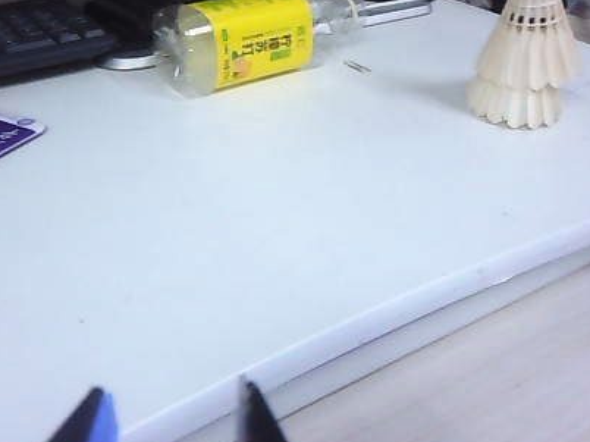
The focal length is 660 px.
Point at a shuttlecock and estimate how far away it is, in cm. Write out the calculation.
Location: (529, 58)
Edge pixels: (497, 23), (576, 51)
Size in the image = √((576 − 497)² + (51 − 23)²) = 84 px
Actual size ≈ 5.1 cm
Depth = focal length × actual size / size in the image = 660 × 5.1 / 84 = 40.1 cm
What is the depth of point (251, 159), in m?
0.40
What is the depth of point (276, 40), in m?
0.48
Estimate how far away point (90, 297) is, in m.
0.29
